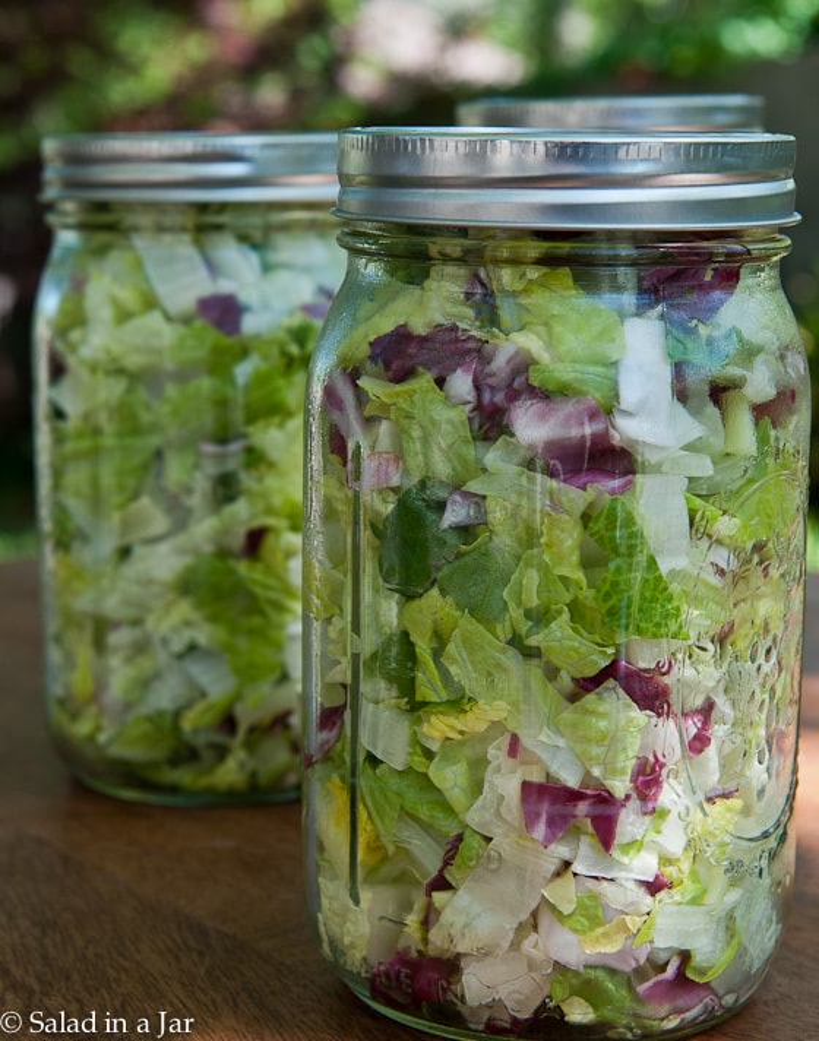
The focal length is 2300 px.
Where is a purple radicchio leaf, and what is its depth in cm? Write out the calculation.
Pixel: (571, 439)
Opposite edges: (514, 402), (629, 477)
Apparent size = √((629 − 514)² + (477 − 402)²) = 137 px
Real size ≈ 2.7 cm
Depth = focal length × real size ÷ apparent size = 2300 × 2.7 ÷ 137 = 45.3 cm
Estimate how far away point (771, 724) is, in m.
0.489
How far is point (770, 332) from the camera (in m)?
0.478
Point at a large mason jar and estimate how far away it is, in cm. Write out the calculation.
Pixel: (182, 455)
Opposite edges: (170, 800), (187, 133)
Apparent size = √((187 − 170)² + (800 − 133)²) = 667 px
Real size ≈ 17.3 cm
Depth = focal length × real size ÷ apparent size = 2300 × 17.3 ÷ 667 = 59.7 cm
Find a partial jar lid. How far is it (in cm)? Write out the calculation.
Pixel: (563, 180)
Opposite edges: (340, 171), (791, 184)
Apparent size = √((791 − 340)² + (184 − 171)²) = 451 px
Real size ≈ 8.8 cm
Depth = focal length × real size ÷ apparent size = 2300 × 8.8 ÷ 451 = 44.9 cm
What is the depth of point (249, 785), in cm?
60.8
